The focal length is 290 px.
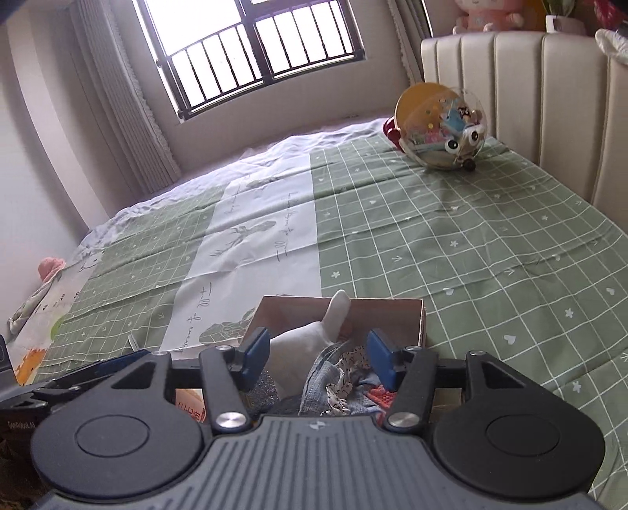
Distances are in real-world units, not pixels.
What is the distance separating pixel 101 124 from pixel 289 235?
2209 mm

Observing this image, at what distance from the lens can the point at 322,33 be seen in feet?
5.183

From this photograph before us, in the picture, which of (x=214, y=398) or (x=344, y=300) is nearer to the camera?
(x=214, y=398)

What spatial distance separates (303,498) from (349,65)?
217.3 cm

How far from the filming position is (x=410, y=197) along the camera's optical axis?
57.5 centimetres

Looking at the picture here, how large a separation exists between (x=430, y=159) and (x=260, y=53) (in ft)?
5.722

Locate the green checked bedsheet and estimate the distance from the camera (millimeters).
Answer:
(471, 243), 422 millimeters

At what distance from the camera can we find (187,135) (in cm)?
191.0

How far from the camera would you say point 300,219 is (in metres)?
0.633

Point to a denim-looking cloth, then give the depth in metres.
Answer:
(326, 373), 0.277 metres

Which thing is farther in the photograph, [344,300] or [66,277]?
[66,277]

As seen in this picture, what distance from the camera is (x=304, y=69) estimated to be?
173.0 centimetres

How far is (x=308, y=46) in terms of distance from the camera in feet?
5.369

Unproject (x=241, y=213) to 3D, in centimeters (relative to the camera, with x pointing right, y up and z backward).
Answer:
(-20.3, 13.6, -76.2)

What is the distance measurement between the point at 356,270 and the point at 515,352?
0.879 ft

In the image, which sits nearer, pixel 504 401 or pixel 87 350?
pixel 504 401

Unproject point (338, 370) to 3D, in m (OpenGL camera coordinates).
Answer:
(0.021, -0.108, -0.283)

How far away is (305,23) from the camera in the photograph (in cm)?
153.1

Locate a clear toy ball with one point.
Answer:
(440, 126)

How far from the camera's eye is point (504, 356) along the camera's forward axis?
0.893 feet
